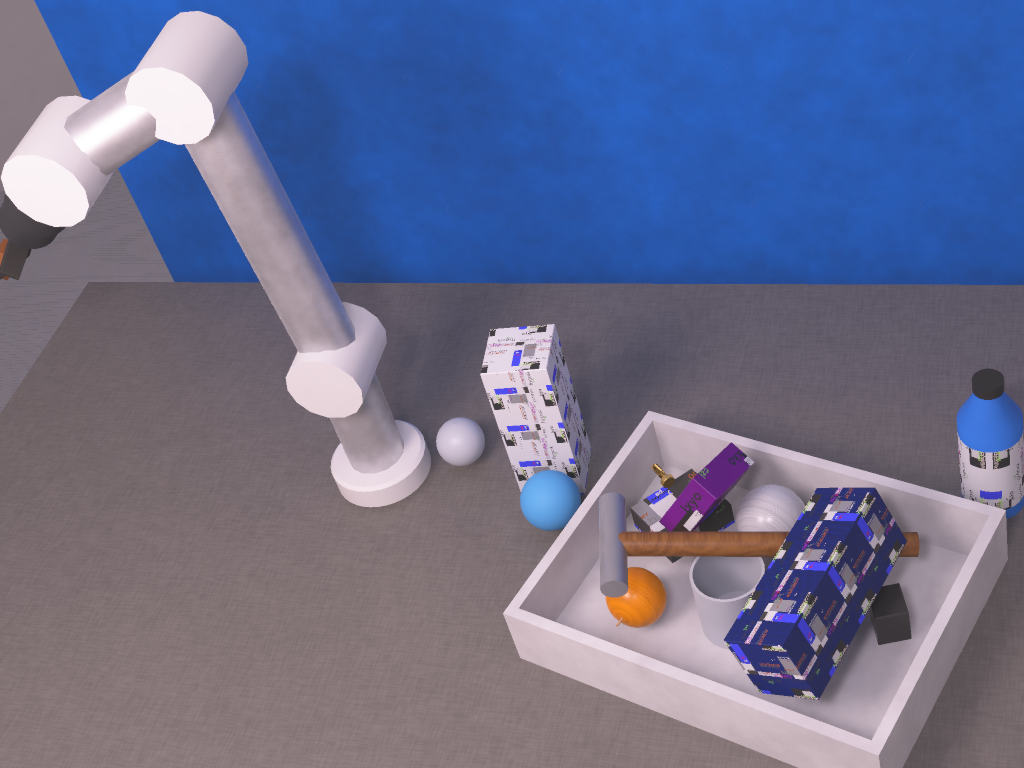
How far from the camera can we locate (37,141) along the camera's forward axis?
149.1 centimetres

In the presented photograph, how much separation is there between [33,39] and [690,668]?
3.101 meters

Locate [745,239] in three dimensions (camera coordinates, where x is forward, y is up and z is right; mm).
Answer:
(2154, 197, 318)

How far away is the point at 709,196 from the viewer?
211.8 cm

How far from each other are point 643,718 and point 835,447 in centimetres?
39.3

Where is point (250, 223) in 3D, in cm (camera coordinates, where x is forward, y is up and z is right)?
(158.4, 16.1, -26.2)

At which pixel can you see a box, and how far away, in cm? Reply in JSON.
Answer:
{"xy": [535, 403], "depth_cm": 168.0}

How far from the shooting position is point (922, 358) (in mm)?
1801

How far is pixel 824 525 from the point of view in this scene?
149.3 cm

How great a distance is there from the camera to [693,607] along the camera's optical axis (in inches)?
63.76

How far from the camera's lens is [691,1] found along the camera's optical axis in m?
1.911

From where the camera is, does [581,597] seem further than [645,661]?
Yes

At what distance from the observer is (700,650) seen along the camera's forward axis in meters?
1.579

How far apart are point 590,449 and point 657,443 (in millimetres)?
100

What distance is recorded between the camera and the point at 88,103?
1.510m

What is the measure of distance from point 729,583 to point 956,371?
38.9cm

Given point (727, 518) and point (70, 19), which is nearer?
point (727, 518)

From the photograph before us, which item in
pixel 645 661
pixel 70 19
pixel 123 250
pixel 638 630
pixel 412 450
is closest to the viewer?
pixel 645 661
